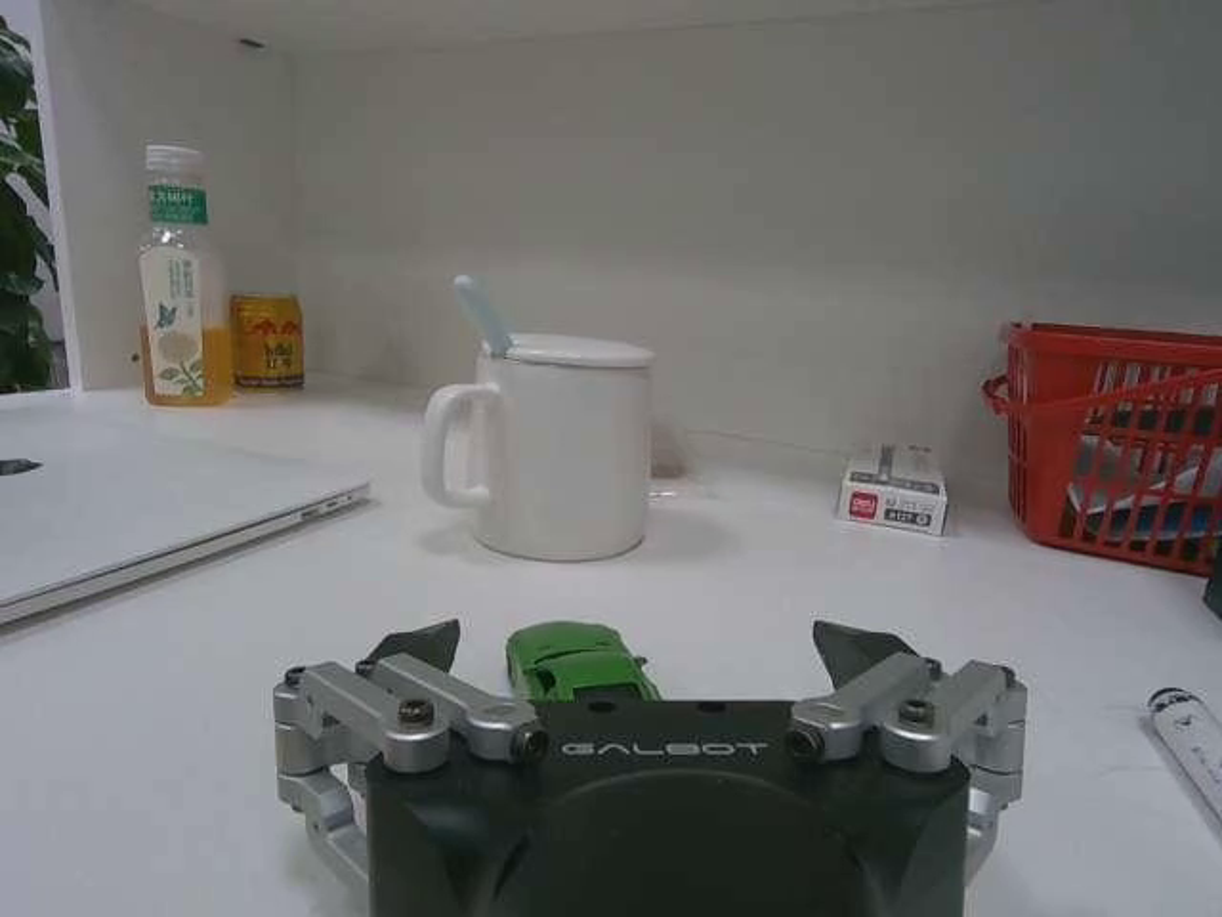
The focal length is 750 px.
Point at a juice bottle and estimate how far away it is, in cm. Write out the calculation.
Position in the image: (184, 316)
Endpoints: (186, 148), (186, 405)
Size in pixels = 405 - 148 = 257 px
True size ≈ 20.4 cm
Depth = focal length * true size / size in pixels = 750 * 20.4 / 257 = 59.5 cm
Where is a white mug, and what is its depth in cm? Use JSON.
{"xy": [558, 447], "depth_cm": 33.3}
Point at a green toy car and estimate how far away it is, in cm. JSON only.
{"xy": [562, 660], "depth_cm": 21.0}
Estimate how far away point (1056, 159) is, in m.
0.51
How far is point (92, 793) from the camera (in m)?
0.18
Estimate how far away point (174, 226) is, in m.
0.59
